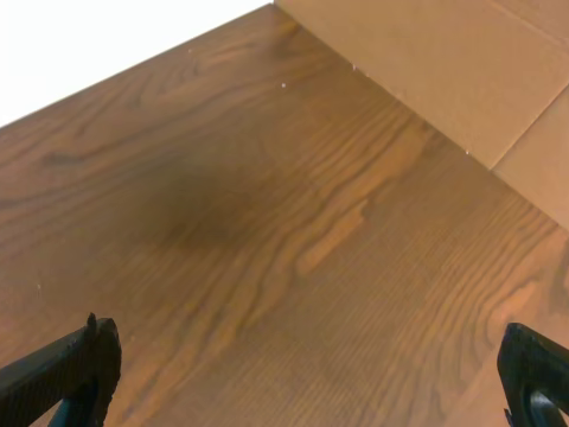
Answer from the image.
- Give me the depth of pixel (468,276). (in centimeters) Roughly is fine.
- Maybe 40 cm.
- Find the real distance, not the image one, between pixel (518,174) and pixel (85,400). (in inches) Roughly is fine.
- I get 19 in.
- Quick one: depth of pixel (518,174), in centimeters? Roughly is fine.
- 45 cm, roughly.
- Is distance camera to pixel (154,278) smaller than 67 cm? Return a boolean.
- true
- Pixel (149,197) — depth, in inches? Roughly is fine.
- 16 in or so.
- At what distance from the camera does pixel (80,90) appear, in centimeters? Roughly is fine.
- 48 cm from the camera.
